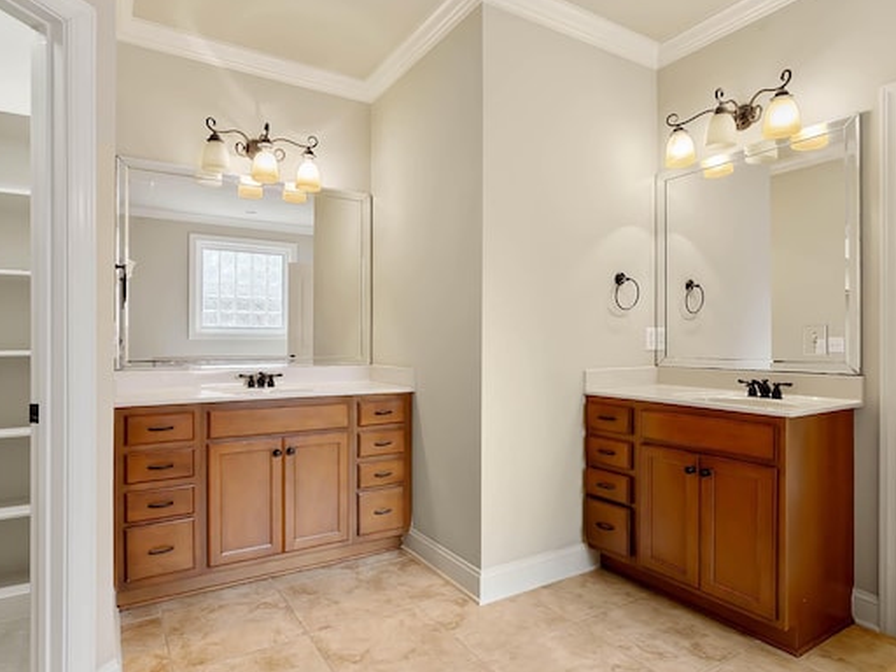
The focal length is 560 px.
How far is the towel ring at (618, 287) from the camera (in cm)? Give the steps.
Opposite edges: (624, 272), (624, 311)
Physical span ≈ 20.3 cm
Span in pixels = 311 − 272 = 39 px
Distance = focal length × physical span / span in pixels = 560 × 20.3 / 39 = 291.5 cm
